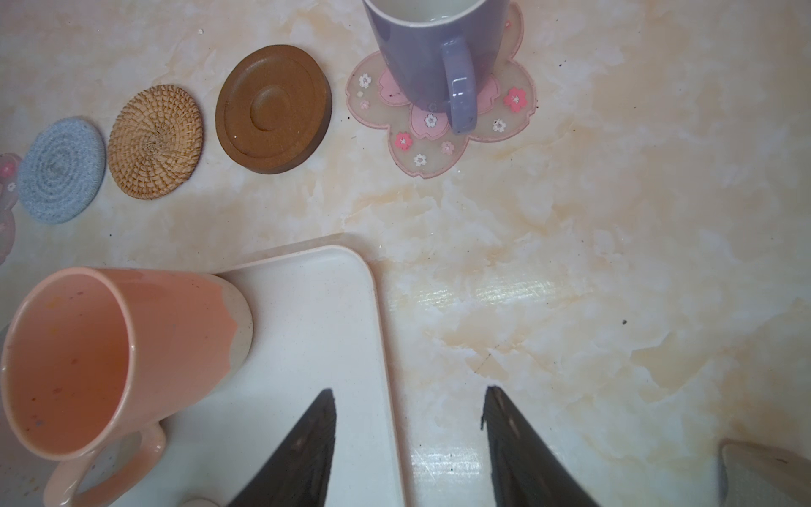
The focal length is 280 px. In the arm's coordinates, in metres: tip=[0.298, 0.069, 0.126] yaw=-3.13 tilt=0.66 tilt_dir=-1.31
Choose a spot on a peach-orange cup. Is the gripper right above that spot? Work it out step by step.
Peach-orange cup: at (85, 336)
Spot straight below the gripper: (437, 350)
Gap right in the picture: about -0.222 m
Gap up in the picture: about 0.010 m
Picture right, in the arm's axes = (cos(yaw), sin(yaw)) = (cos(-3.13), sin(-3.13)) = (-1.000, -0.012)
Picture up, in the arm's axes = (-sin(yaw), cos(yaw)) = (0.012, -1.000)
Move = gap right * picture right + gap up * picture up = -0.222 * (-1.000, -0.012) + 0.010 * (0.012, -1.000) = (0.222, -0.007) m
New position = tip + move = (0.298, 0.069) + (0.222, -0.007) = (0.520, 0.062) m
Length of the move = sqrt(0.222^2 + (-0.007)^2) = 0.222 m
Lined up (within 0.02 m)? 0.222 >= 0.02, so no
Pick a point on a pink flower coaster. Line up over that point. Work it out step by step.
Pink flower coaster: at (426, 148)
Spot straight below the gripper: (437, 350)
Gap right in the picture: about -0.007 m
Gap up in the picture: about 0.145 m
Picture right, in the arm's axes = (cos(yaw), sin(yaw)) = (cos(-3.13), sin(-3.13)) = (-1.000, -0.012)
Picture up, in the arm's axes = (-sin(yaw), cos(yaw)) = (0.012, -1.000)
Move = gap right * picture right + gap up * picture up = -0.007 * (-1.000, -0.012) + 0.145 * (0.012, -1.000) = (0.009, -0.145) m
New position = tip + move = (0.298, 0.069) + (0.009, -0.145) = (0.307, -0.076) m
Length of the move = sqrt(0.009^2 + (-0.145)^2) = 0.145 m
Lined up already (within 0.02 m)? 0.145 >= 0.02, so no
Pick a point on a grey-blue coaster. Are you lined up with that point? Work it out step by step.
Grey-blue coaster: at (72, 175)
Spot straight below the gripper: (437, 350)
Gap right in the picture: about -0.366 m
Gap up in the picture: about 0.145 m
Picture right, in the arm's axes = (cos(yaw), sin(yaw)) = (cos(-3.13), sin(-3.13)) = (-1.000, -0.012)
Picture up, in the arm's axes = (-sin(yaw), cos(yaw)) = (0.012, -1.000)
Move = gap right * picture right + gap up * picture up = -0.366 * (-1.000, -0.012) + 0.145 * (0.012, -1.000) = (0.368, -0.141) m
New position = tip + move = (0.298, 0.069) + (0.368, -0.141) = (0.666, -0.072) m
Length of the move = sqrt(0.368^2 + (-0.141)^2) = 0.394 m
Lined up (within 0.02 m)? 0.394 >= 0.02, so no
